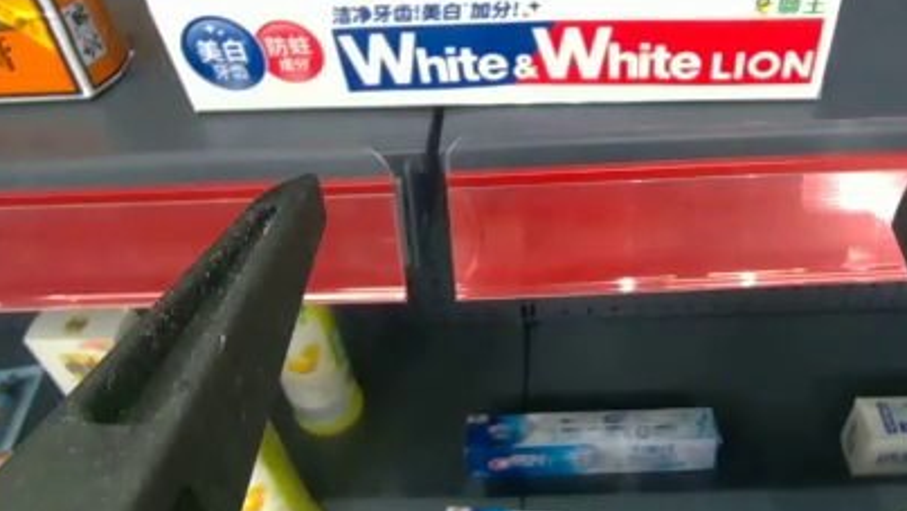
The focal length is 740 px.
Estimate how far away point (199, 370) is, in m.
0.088
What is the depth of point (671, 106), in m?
0.238
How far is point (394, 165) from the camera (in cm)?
22.5
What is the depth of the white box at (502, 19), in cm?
22.6
